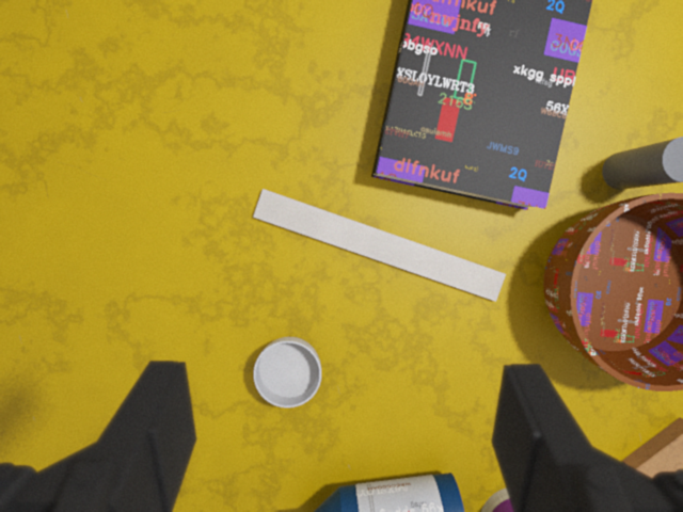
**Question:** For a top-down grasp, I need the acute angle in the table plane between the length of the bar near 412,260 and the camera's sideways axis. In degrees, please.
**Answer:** 19

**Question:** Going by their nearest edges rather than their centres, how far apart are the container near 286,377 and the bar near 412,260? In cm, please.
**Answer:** 7.8

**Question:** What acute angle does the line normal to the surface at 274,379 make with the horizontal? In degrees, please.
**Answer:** 90

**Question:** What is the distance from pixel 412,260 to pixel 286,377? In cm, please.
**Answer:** 13.4

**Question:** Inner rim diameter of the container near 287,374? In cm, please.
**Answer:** 4.8

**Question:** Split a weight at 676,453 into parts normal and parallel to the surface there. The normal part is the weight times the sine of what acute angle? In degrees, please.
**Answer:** 90

